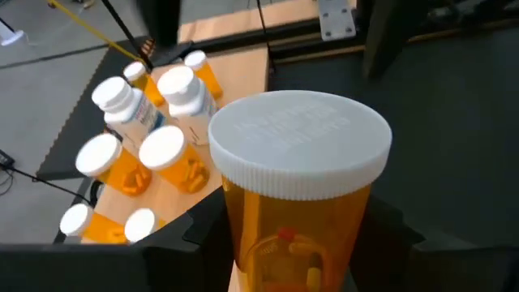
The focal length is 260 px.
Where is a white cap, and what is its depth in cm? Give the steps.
Position in the image: (300, 142)
Opposite edges: (210, 145), (389, 145)
Span in pixels = 389 - 210 = 179 px
Real span ≈ 3.8 cm
Distance from the camera = focal length · real span / span in pixels = 260 · 3.8 / 179 = 5.5 cm
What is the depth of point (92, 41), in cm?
261.1
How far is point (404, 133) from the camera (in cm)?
30.3
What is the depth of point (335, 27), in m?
0.41
